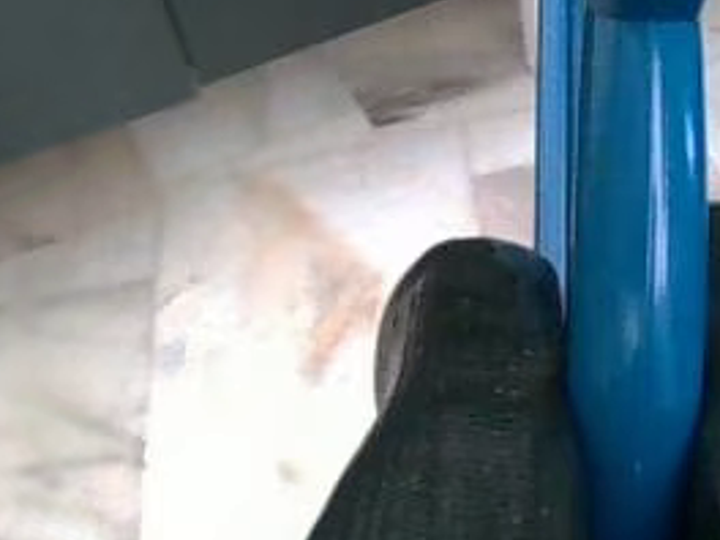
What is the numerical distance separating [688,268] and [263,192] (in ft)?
3.503

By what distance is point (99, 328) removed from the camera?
106.2cm

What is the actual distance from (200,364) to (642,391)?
0.964 metres

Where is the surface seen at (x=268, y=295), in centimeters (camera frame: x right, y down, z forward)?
(-8.1, 2.3, 105.1)

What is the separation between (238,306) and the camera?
3.439 ft

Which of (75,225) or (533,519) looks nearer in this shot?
(533,519)

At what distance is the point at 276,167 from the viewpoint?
1147 mm

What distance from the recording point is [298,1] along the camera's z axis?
2.890 ft

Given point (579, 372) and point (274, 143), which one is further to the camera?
point (274, 143)

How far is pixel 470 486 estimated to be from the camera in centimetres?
6.3

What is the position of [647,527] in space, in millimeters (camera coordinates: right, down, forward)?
(18, 16, 70)

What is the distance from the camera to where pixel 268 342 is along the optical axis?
1.018 metres

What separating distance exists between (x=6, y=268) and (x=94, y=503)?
285 millimetres

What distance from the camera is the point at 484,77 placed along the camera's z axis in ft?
3.847

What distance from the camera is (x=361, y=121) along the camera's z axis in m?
1.167

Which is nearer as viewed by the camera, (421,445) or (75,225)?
(421,445)

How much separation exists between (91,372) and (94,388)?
0.059 feet
